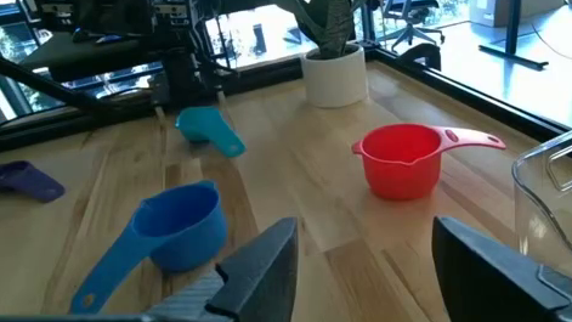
1. The spot at (x=493, y=47) or the spot at (x=411, y=171): which one is farther away from the camera? Format: JSON
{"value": "spot at (x=493, y=47)"}
2. Distance of the spot at (x=182, y=141) from the lens (centimeters)? A rough figure will do. Format: JSON
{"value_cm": 60}
3. Find which of the spot at (x=364, y=212) and the spot at (x=163, y=188) lies farther from the camera. Format: JSON
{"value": "spot at (x=163, y=188)"}
4. Estimate the true distance between the spot at (x=182, y=141) and the spot at (x=163, y=188). Measure in centimeters. A rough figure will do. Format: JSON
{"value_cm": 13}
5. In this picture, how far from the camera is the spot at (x=358, y=7) (centimeters)? A rough figure will do. Format: JSON
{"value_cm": 55}
